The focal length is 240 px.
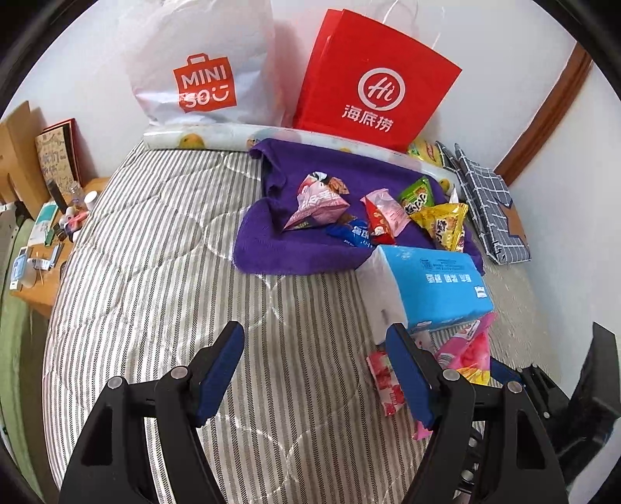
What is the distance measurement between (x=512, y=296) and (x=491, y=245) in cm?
11.9

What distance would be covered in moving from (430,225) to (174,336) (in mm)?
336

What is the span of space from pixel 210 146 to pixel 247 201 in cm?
13.0

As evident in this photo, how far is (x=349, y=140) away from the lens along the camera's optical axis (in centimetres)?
36.9

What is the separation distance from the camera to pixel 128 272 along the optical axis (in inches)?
7.44

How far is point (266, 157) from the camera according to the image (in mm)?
305

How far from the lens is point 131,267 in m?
0.19

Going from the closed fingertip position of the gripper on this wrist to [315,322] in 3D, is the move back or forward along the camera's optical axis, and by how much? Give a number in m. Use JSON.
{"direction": "forward", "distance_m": 0.095}

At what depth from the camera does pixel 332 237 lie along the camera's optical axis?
0.28m

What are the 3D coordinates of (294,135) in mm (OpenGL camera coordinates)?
(-33, 202, -334)

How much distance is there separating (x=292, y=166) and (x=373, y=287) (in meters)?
0.23

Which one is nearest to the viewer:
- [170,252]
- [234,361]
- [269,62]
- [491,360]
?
[234,361]

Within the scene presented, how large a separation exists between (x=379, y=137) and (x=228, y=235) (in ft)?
1.12

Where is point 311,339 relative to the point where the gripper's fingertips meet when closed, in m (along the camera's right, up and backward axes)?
(-0.003, -0.035, -0.083)

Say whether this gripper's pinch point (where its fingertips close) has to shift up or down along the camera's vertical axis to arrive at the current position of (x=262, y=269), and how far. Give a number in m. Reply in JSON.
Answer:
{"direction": "up", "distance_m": 0.030}

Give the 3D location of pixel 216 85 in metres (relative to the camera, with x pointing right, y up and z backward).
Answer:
(-0.146, 0.262, -0.256)

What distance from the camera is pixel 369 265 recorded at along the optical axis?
0.802 feet

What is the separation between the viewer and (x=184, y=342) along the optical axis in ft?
0.57

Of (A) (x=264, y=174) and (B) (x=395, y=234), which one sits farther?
(B) (x=395, y=234)

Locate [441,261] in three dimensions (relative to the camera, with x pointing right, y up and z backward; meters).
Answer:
(0.140, 0.002, -0.238)

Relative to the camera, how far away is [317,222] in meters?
0.27

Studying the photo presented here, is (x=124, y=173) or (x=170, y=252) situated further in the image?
(x=124, y=173)

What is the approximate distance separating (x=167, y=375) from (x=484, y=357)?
0.22 metres

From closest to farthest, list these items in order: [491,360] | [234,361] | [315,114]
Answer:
[234,361] < [491,360] < [315,114]

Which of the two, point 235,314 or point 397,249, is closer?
point 235,314

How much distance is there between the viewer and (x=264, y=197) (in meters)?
0.24

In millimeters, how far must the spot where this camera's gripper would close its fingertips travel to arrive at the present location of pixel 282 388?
88
